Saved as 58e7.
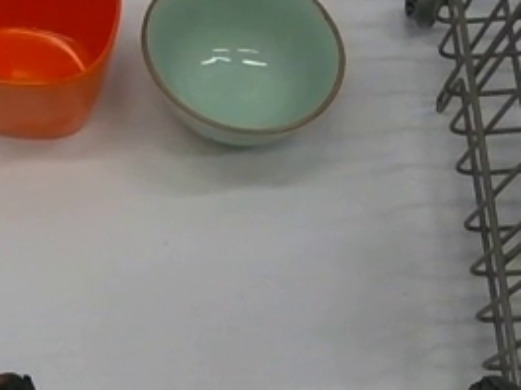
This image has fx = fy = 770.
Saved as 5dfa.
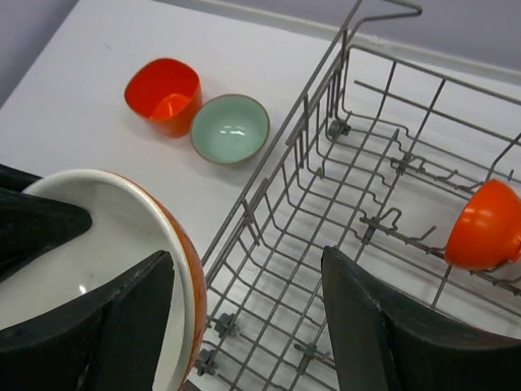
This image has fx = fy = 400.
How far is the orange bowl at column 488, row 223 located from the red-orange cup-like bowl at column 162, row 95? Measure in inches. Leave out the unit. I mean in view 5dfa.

20.6

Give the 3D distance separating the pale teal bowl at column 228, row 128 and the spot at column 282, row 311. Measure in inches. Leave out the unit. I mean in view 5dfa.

11.3

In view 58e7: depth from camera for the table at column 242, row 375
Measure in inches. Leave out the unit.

16.8

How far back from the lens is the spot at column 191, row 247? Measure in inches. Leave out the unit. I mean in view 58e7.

18.0

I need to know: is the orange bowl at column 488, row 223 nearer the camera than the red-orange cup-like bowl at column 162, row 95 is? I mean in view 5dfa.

Yes

